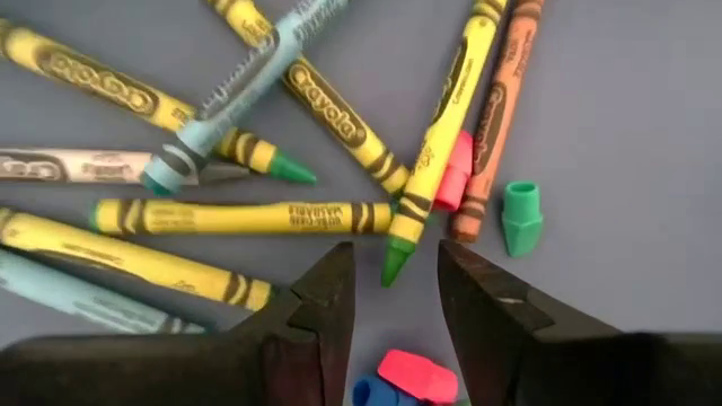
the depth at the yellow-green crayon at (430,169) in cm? 10.1 cm
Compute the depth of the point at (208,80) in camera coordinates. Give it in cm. 10.1 cm
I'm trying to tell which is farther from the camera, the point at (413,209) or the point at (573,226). the point at (573,226)
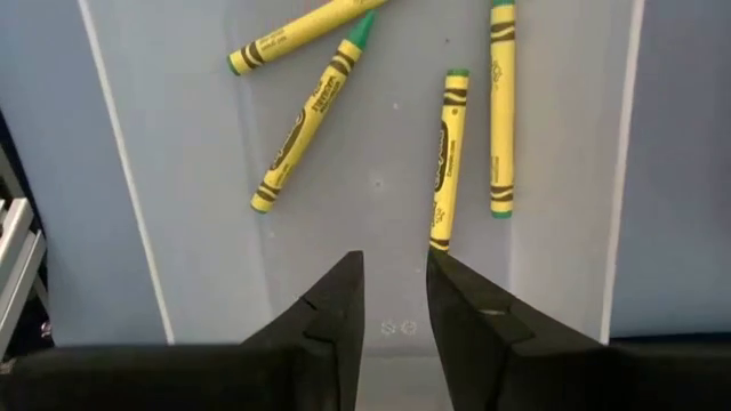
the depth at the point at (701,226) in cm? 15.8 cm
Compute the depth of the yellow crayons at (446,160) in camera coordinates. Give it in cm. 14.7 cm
